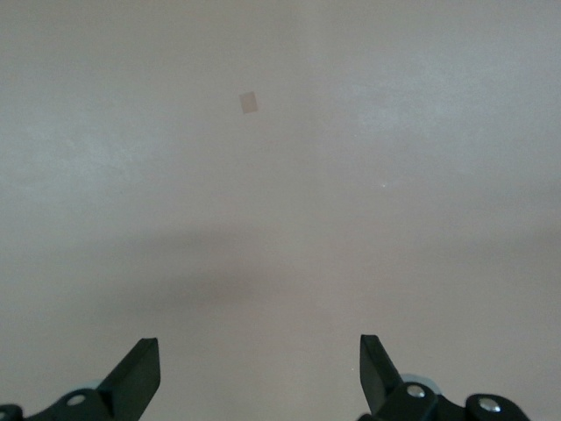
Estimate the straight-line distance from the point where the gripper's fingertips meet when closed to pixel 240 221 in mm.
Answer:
393

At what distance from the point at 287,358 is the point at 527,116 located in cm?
53.9

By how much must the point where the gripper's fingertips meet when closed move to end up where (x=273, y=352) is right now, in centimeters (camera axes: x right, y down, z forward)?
(-0.7, 17.5, 41.8)

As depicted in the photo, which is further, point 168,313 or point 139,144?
point 168,313

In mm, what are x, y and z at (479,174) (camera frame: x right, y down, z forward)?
(303, -62, 520)

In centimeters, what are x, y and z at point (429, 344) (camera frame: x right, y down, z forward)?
(24.7, 21.8, 56.8)

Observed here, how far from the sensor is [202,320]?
22.80 inches

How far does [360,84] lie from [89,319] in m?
0.60

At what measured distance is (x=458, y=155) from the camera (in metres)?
0.52

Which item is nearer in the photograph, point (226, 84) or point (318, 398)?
point (226, 84)

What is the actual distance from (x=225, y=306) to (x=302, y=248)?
0.17m

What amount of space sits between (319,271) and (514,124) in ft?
1.22

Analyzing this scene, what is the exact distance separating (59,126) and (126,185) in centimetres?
14.0

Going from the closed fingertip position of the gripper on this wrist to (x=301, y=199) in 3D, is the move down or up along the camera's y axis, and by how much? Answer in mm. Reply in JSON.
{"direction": "up", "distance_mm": 86}

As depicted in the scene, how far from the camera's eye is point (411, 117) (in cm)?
51.2

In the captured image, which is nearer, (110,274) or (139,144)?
(139,144)

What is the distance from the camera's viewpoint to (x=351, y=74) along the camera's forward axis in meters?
0.51

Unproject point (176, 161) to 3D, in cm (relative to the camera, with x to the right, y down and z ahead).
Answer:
(-16.9, -8.3, 53.8)

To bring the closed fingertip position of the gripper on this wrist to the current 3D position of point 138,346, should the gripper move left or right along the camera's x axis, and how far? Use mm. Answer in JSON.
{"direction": "left", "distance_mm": 50}

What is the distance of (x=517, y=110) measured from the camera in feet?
1.65

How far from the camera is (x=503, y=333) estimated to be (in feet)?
1.83

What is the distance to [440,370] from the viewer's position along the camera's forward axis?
57.4 centimetres

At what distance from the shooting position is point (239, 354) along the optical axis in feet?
1.92

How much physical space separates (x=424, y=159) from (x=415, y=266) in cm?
17.1

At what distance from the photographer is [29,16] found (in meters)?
0.51
